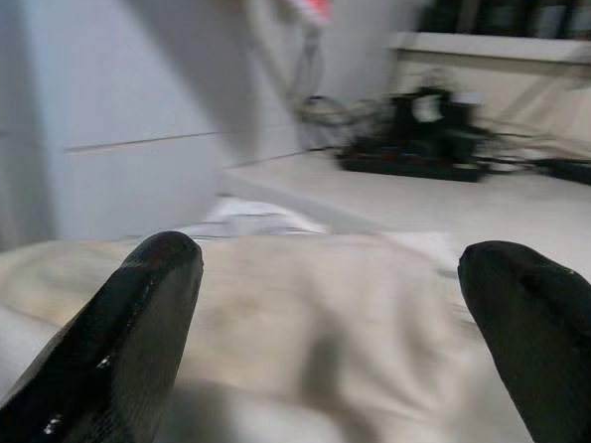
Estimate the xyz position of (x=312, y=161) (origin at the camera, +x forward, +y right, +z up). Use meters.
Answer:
(0.644, 0.027, 0.097)

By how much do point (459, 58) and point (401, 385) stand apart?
800mm

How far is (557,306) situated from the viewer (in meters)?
0.068

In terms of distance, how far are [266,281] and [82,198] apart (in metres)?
0.304

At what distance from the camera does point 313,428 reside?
0.412ft

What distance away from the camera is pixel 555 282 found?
0.238ft

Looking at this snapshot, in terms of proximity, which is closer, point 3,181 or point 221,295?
point 221,295

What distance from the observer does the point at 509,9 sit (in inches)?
31.77

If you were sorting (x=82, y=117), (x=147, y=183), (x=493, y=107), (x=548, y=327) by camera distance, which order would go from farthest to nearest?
(x=493, y=107), (x=147, y=183), (x=82, y=117), (x=548, y=327)

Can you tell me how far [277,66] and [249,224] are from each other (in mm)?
362

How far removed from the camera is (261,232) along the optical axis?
0.944 feet

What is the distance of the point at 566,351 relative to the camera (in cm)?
6.5

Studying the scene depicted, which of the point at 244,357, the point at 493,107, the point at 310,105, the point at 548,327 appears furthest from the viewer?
the point at 493,107

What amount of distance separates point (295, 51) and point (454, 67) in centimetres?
39.4

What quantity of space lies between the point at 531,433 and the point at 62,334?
0.087 metres

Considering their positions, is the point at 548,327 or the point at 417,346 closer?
the point at 548,327

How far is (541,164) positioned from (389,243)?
25.81 inches

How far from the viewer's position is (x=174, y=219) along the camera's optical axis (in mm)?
508

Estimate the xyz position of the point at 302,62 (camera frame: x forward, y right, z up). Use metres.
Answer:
(0.611, 0.010, 0.245)

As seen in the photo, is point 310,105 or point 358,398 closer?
point 358,398

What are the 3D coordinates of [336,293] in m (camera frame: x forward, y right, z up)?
(0.182, 0.018, -0.032)

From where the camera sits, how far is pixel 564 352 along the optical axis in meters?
0.065

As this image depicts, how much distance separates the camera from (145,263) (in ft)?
0.261
